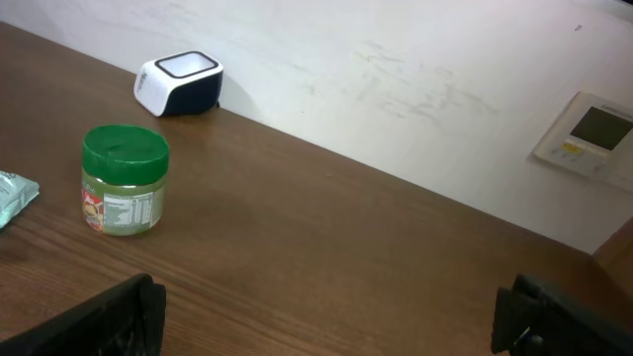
Does nudging the jar toward the left edge of the picture mean closing in on the green packet at pixel x=18, y=188 sideways?
Answer: Yes.
Rotate this picture by 180°. Which side is the jar on relative to the green packet at pixel x=18, y=188, left or right?
Answer: Left.
